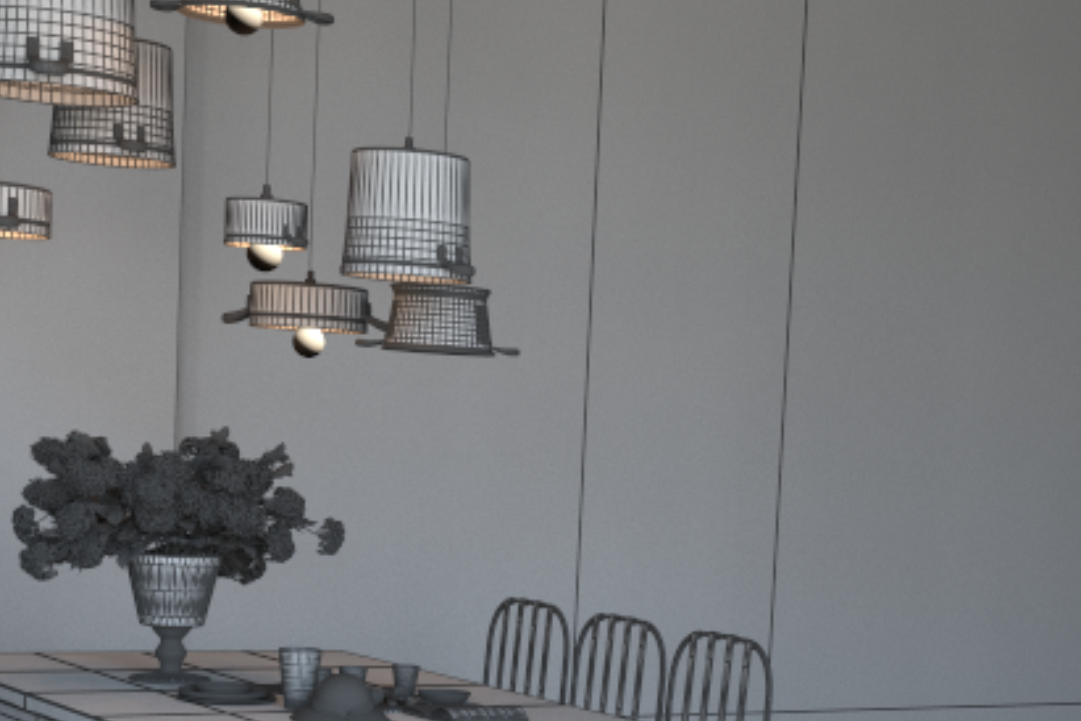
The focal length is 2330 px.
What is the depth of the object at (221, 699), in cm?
563.7
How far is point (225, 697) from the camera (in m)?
5.625
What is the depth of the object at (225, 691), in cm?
563.6
